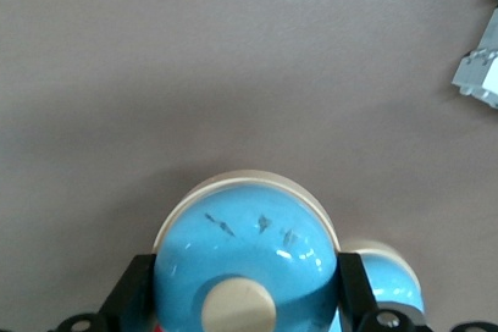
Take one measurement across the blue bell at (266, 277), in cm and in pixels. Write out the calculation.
Actual size ~ 5.4 cm
Endpoints: (154, 277), (335, 277)
Size in the image = 335 - 154 = 181 px
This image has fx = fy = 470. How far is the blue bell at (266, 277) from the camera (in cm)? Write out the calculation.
Depth = focal length * actual size / size in the image = 470 * 5.4 / 181 = 14.0 cm
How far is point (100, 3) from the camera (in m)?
0.244
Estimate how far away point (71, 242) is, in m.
0.255
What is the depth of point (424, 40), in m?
0.258
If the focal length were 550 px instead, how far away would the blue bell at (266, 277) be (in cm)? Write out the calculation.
Depth = focal length * actual size / size in the image = 550 * 5.4 / 181 = 16.4 cm
